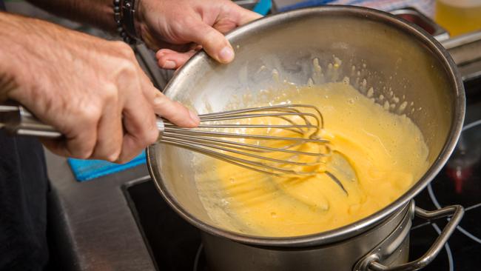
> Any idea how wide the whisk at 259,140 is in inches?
2.5 inches
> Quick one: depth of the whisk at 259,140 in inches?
33.0 inches
